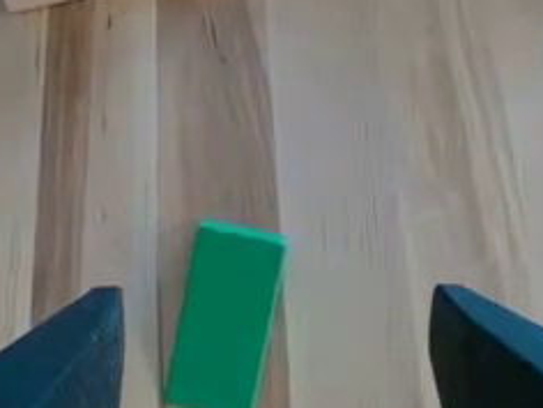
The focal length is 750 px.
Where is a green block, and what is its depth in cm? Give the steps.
Location: (217, 360)
Opposite edges: (182, 312), (270, 328)
Size in pixels = sqrt((270 - 182)^2 + (328 - 312)^2) = 89 px
True size ≈ 3.0 cm
Depth = focal length * true size / size in pixels = 750 * 3.0 / 89 = 25.3 cm
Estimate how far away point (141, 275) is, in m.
0.265
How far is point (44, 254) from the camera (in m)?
0.269
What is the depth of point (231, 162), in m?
0.280
